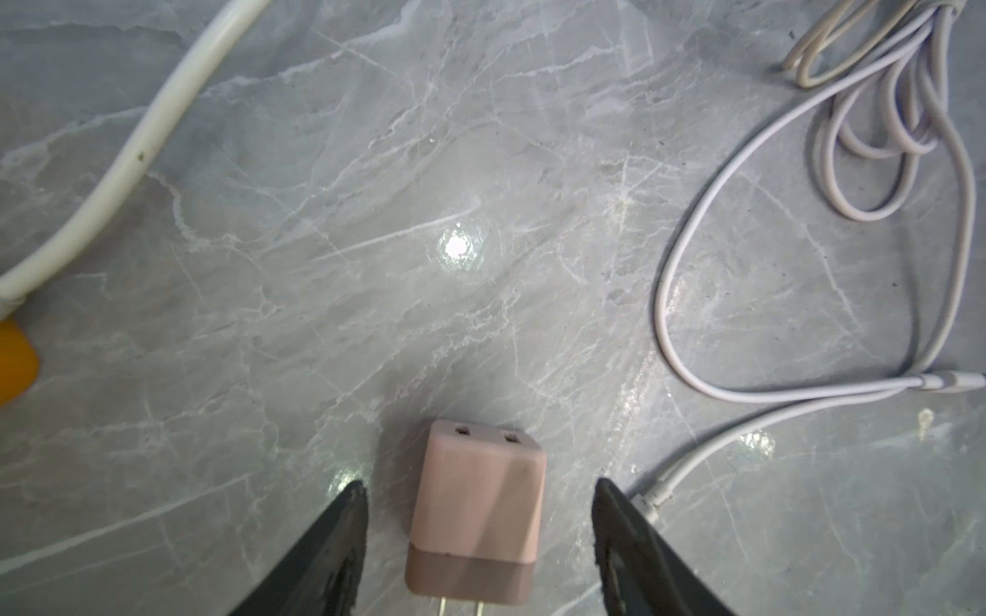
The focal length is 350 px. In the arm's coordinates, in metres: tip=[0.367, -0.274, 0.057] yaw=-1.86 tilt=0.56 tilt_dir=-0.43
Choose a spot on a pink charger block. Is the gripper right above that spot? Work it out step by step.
Pink charger block: at (477, 513)
Spot straight below the gripper: (479, 476)
Error right in the image ≈ -0.001 m
Error up in the image ≈ -0.010 m
Image right, in the arm's axes = (cos(yaw), sin(yaw)) = (cos(-1.86), sin(-1.86)) = (-0.285, -0.958)
Image up, in the arm's axes = (-sin(yaw), cos(yaw)) = (0.958, -0.285)
Move = error right × image right + error up × image up = -0.001 × (-0.285, -0.958) + (-0.010) × (0.958, -0.285) = (-0.009, 0.004) m
New position = tip + move = (0.367, -0.274) + (-0.009, 0.004) = (0.358, -0.270) m
Length of the move = √((-0.009)² + 0.004²) = 0.010 m
Lined up (within 0.02 m)? 0.010 < 0.02, so yes
